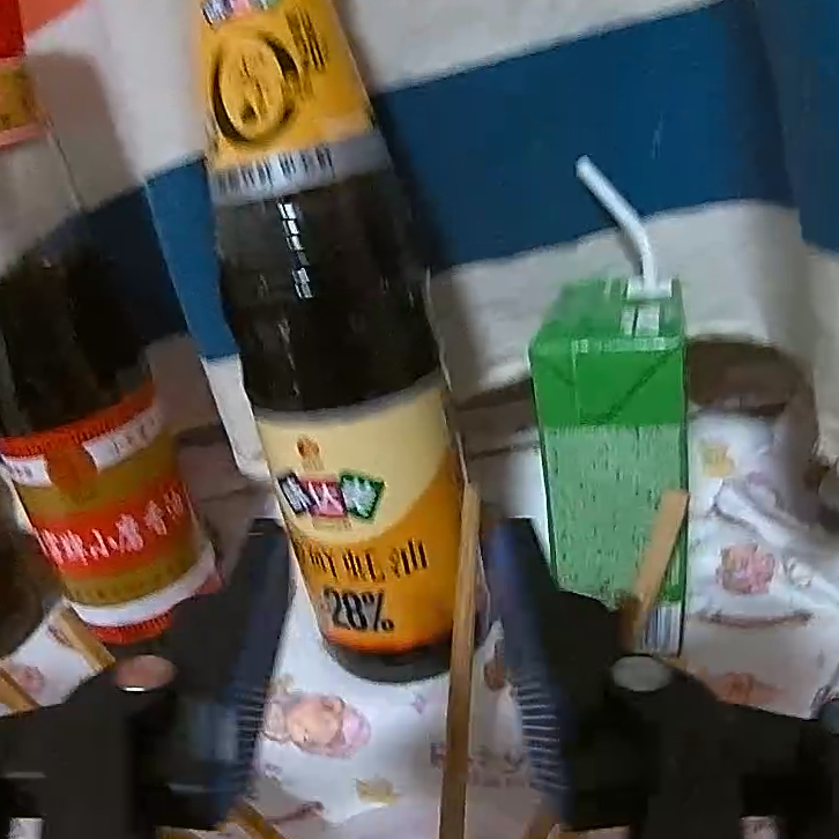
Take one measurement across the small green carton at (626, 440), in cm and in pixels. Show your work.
True size ≈ 3.9 cm
Edges: (542, 442), (686, 439)
Size in the image = √((686 - 542)² + (442 - 439)²) = 144 px
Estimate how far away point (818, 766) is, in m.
0.06
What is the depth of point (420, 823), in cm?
21.3
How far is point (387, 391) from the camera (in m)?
0.19
